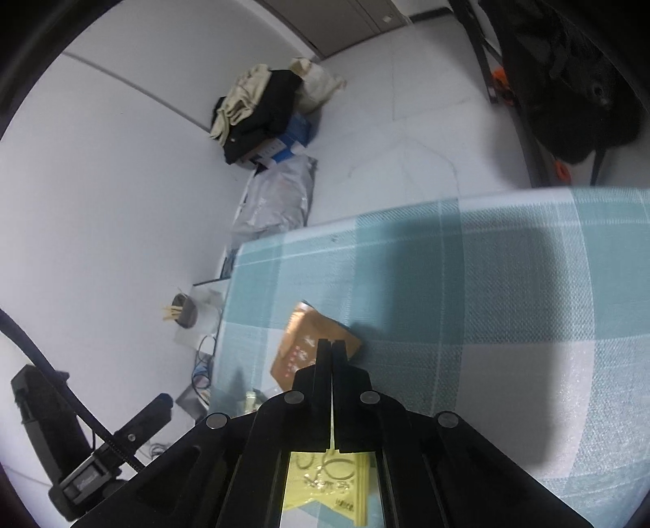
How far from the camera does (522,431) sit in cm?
7.5

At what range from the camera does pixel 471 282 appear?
114 millimetres

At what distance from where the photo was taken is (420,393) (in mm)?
114

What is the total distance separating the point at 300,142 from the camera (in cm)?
102.7

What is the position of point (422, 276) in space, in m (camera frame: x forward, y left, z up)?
(0.132, -0.050, 0.003)

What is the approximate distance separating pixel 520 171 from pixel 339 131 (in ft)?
2.477

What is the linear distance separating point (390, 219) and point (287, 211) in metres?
0.697

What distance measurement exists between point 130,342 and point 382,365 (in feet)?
3.062

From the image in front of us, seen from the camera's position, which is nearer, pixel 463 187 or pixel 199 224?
pixel 463 187

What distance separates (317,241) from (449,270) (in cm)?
10.1

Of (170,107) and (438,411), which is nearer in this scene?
(438,411)

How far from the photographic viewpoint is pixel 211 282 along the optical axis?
78.2 centimetres

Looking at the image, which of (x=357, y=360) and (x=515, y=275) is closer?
(x=515, y=275)

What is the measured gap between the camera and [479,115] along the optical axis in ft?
1.850

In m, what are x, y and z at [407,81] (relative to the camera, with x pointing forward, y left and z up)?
(0.812, -0.335, 0.890)

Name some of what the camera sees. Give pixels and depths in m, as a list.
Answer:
- yellow wrapper [325, 483]: 0.102 m
- brown packet [304, 345]: 0.153 m

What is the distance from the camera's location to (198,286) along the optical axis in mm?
863

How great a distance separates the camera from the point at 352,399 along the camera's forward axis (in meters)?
0.081
